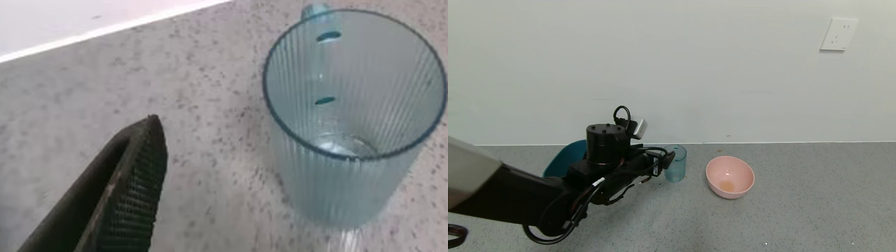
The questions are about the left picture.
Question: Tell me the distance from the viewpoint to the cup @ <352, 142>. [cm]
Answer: about 30.8 centimeters

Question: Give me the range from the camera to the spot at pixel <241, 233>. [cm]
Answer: about 29.2 centimeters

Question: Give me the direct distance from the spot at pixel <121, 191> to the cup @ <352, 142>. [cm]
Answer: about 23.3 centimeters

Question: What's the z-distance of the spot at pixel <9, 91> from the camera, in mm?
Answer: about 372 millimeters

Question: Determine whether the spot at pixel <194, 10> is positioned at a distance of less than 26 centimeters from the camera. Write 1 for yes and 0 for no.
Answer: 0

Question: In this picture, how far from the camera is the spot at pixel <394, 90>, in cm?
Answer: about 24.7 centimeters

